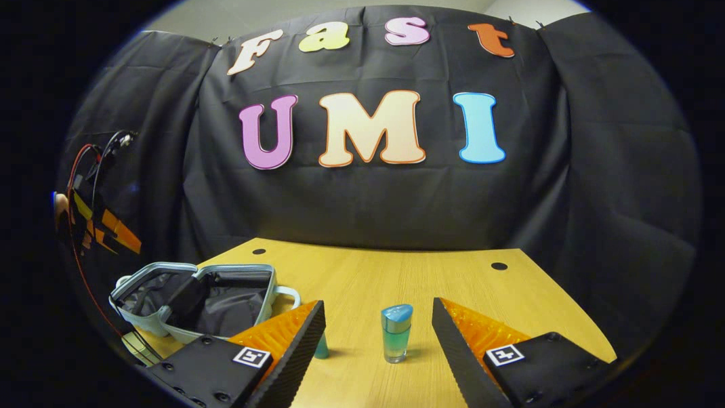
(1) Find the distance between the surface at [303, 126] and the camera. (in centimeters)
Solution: Roughly 76.7cm.
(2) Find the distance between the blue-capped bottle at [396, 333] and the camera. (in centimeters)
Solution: Roughly 25.5cm.
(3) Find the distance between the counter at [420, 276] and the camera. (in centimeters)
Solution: Roughly 58.7cm.
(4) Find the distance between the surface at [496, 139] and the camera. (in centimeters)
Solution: Roughly 64.7cm.
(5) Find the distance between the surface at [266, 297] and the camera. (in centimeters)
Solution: Roughly 38.8cm.
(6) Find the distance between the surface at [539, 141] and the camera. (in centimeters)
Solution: Roughly 60.5cm.
